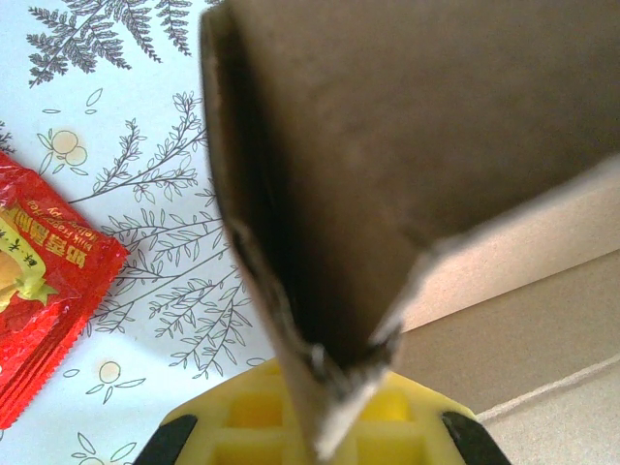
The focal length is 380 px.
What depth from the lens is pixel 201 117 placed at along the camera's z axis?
0.516 feet

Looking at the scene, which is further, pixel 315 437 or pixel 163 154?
pixel 163 154

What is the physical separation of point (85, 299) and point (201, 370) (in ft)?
0.17

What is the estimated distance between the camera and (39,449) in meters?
0.14

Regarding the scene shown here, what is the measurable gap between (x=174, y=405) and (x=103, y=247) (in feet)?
0.22

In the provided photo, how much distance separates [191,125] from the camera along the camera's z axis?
157 millimetres

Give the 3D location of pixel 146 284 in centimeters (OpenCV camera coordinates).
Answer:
(-6.7, 2.1, 15.1)

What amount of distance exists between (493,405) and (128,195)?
16.6 cm

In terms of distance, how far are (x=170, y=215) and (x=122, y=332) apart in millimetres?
50

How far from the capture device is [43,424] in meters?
0.14

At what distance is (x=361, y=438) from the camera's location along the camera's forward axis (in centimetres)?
5.8

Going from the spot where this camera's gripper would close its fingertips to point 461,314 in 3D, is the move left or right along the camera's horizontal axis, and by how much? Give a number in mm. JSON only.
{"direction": "right", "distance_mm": 61}

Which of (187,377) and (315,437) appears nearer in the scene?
(315,437)

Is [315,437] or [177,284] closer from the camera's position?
[315,437]

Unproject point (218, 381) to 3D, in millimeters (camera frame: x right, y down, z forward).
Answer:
(-38, 59, 150)

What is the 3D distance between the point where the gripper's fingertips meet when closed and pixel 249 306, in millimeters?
65

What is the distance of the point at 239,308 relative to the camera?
0.15m

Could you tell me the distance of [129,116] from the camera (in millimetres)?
156

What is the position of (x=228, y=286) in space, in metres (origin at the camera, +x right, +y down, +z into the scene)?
(-0.034, 0.022, 0.153)

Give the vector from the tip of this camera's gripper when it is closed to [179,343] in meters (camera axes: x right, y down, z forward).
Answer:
(-0.055, 0.010, 0.056)

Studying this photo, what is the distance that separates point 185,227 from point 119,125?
0.05m

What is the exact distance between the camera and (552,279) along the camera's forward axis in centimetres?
16.1

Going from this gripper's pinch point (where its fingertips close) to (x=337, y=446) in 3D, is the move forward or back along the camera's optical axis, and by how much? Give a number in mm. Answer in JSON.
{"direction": "back", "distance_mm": 38}

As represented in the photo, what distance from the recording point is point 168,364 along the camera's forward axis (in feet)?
0.49

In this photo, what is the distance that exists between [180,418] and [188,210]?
0.10 metres
